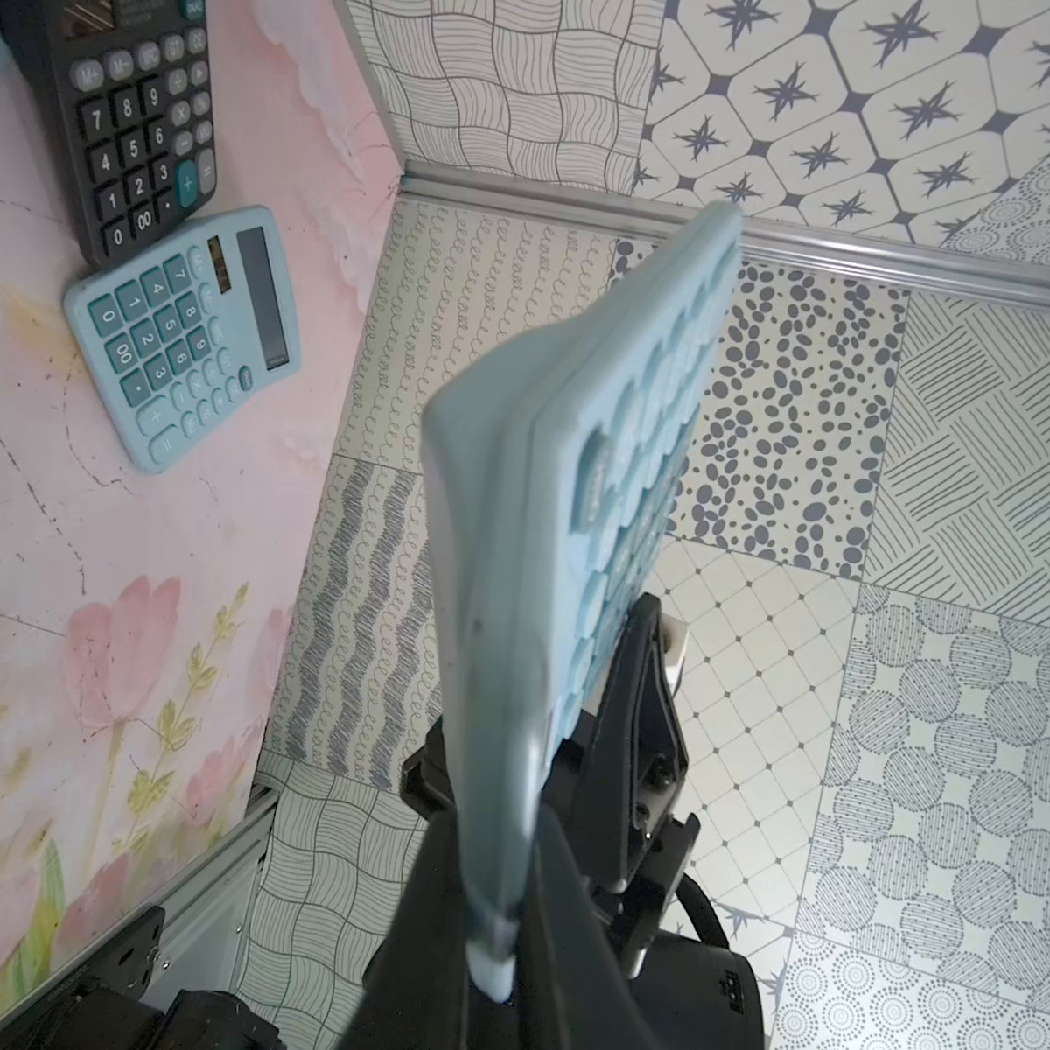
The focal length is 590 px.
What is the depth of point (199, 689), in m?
0.504
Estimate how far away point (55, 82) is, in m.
0.241
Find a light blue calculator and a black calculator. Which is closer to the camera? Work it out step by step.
Light blue calculator: pixel (182, 322), depth: about 36.1 cm
Black calculator: pixel (112, 59), depth: about 26.1 cm
Compare the depths: 26.1 < 36.1
Closer to the camera: black calculator
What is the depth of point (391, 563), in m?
0.727
